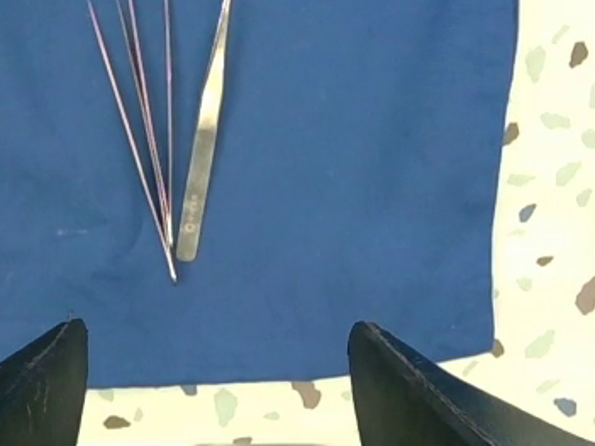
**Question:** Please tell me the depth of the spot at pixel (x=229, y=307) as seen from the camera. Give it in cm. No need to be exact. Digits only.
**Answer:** 33

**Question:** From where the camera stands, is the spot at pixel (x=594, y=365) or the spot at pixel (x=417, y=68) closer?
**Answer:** spot at pixel (x=417, y=68)

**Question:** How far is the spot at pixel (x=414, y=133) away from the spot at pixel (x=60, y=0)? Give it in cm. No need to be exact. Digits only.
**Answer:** 17

